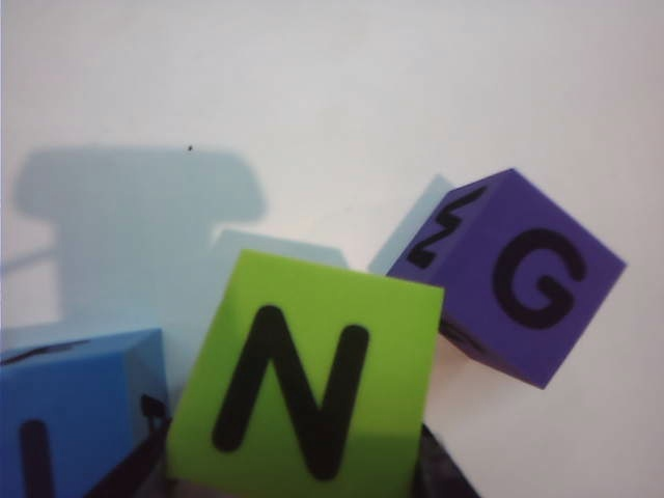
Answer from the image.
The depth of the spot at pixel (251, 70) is 18.2 centimeters.
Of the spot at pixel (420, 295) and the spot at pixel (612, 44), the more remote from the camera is the spot at pixel (612, 44).
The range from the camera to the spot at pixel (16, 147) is 16.6 centimeters.
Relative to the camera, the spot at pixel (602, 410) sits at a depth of 20.5 centimeters.
